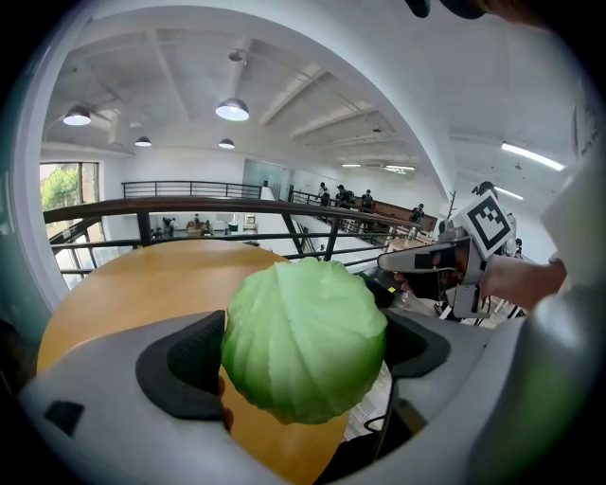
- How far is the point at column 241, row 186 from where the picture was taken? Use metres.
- 5.74 meters
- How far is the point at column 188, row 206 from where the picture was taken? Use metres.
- 0.63 meters
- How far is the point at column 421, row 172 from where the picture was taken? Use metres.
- 4.58 meters
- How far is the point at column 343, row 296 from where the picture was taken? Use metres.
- 0.07 meters
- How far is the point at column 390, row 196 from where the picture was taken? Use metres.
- 5.76 meters
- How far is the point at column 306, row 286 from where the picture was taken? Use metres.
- 0.07 meters
